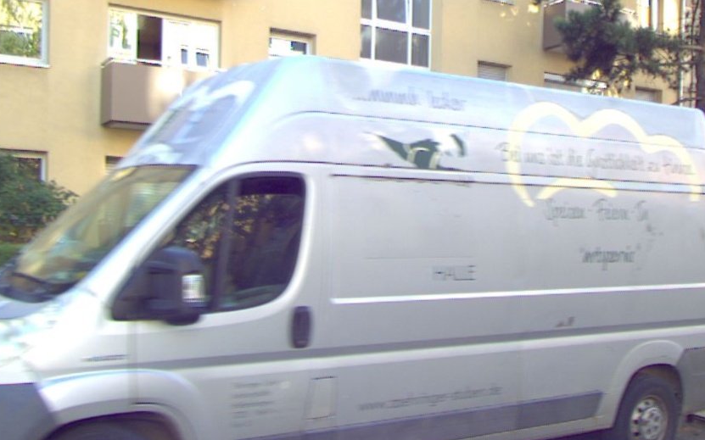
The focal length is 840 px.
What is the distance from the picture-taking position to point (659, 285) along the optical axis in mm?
6216

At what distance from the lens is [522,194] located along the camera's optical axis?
5.52 m

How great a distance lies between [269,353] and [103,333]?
92 centimetres

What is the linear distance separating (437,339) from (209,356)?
1500mm

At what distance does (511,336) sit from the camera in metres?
5.36

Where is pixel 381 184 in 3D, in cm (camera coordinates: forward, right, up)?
(489, 17, 20)

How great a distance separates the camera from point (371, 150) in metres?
4.87

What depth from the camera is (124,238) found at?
4.12 m

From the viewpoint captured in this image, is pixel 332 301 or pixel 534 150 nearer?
pixel 332 301

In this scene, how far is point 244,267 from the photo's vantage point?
15.4ft

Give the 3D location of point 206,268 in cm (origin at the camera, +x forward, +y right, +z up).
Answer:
(426, -74, -24)

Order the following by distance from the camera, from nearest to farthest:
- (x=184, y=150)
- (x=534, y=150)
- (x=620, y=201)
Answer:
(x=184, y=150) < (x=534, y=150) < (x=620, y=201)

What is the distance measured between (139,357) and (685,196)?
14.2 ft

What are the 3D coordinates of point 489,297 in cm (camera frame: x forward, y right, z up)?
(528, 87, -48)

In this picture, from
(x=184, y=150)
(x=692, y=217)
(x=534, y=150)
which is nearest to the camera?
(x=184, y=150)

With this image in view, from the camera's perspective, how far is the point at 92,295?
13.2 feet

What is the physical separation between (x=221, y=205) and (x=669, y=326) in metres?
3.71

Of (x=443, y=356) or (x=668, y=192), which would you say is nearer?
(x=443, y=356)

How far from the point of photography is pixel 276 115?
15.0ft

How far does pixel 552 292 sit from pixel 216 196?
2.49 m

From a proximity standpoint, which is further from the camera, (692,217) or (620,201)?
(692,217)

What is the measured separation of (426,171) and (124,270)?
1951mm

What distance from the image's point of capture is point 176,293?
401 centimetres
